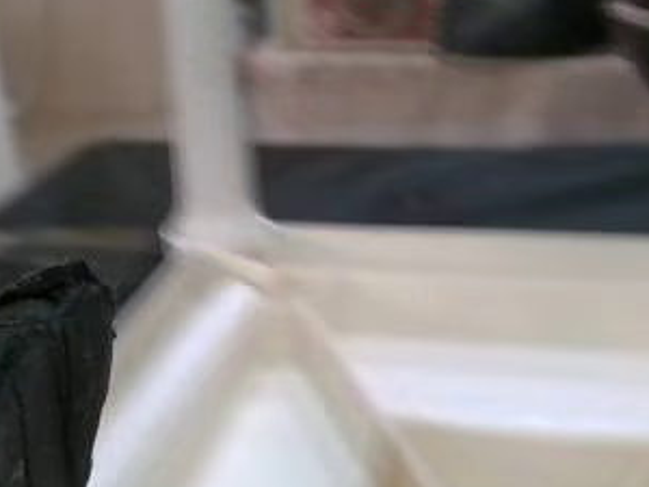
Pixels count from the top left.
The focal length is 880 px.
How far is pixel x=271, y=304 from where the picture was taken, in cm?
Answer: 39.0
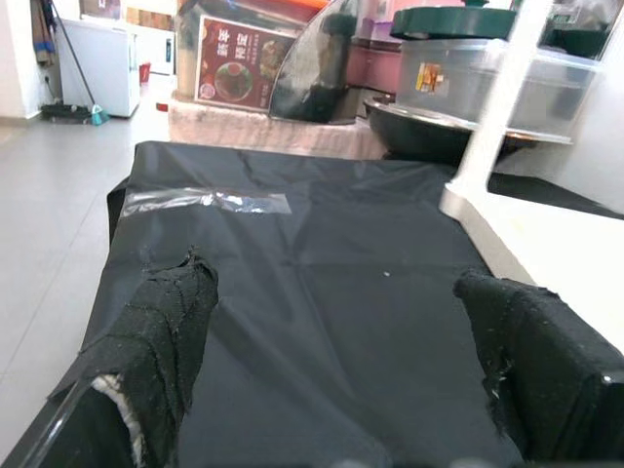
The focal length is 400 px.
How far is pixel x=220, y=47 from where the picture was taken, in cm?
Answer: 93.2
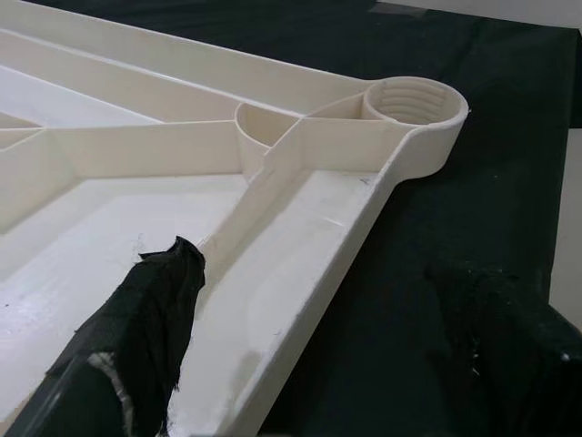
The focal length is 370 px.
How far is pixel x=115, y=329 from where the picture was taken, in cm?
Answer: 6.3
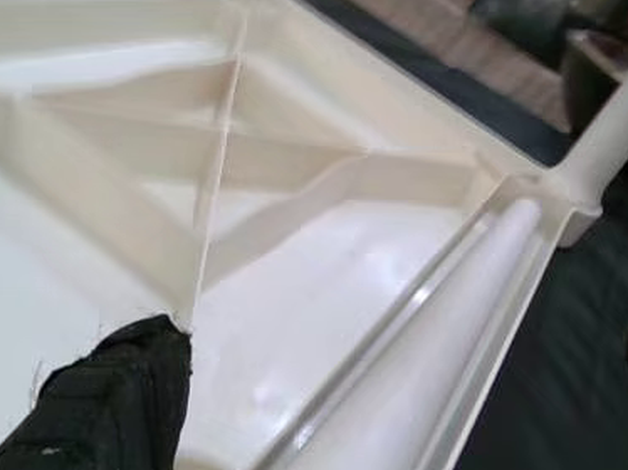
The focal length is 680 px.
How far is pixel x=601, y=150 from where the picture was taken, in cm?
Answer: 46.3
